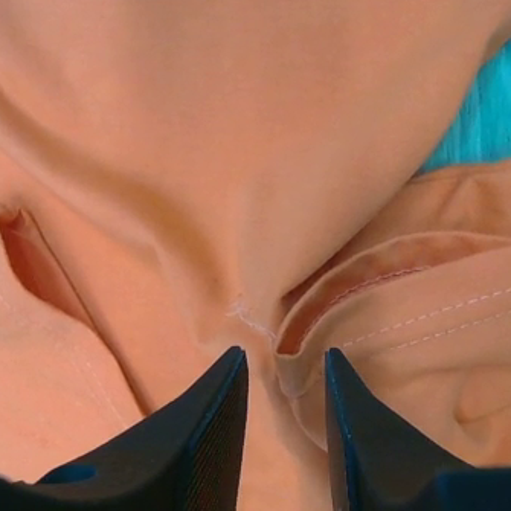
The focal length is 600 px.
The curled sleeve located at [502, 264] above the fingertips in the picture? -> Yes
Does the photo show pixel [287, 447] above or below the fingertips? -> Below
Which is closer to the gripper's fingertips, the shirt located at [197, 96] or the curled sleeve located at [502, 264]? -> The curled sleeve
